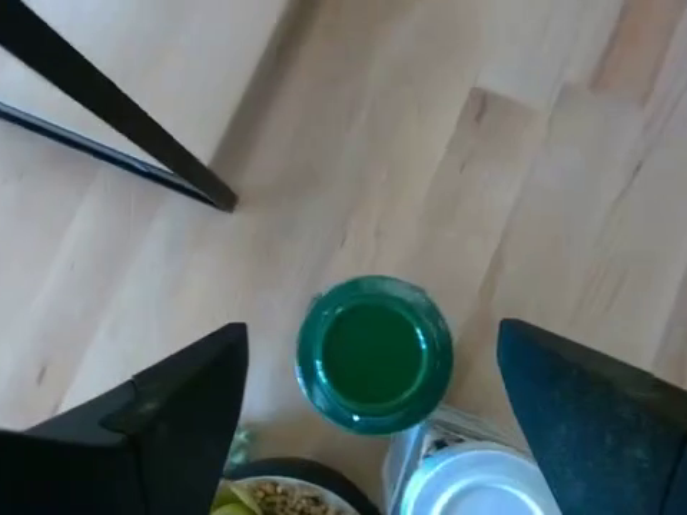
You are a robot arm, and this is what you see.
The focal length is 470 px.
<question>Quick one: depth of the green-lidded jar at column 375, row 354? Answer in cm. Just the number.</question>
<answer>12.9</answer>
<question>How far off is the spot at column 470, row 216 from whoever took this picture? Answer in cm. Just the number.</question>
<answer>24.3</answer>
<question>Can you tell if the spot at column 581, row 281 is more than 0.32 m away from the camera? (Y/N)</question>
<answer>N</answer>
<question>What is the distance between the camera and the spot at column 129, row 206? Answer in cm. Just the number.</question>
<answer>25.4</answer>
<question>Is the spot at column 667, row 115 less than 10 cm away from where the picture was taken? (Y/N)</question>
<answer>N</answer>
